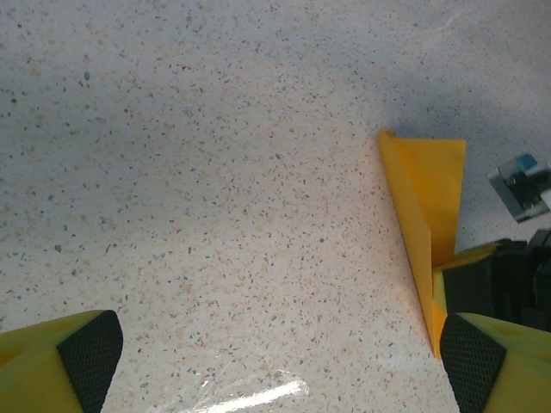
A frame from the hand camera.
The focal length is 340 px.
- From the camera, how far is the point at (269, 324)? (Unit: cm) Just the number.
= 24
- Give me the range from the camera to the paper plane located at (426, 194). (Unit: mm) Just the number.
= 298
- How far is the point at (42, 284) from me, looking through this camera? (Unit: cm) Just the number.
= 18
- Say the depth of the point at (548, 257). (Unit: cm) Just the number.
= 23
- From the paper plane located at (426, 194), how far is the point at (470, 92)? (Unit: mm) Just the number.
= 185
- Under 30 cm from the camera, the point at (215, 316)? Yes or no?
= yes
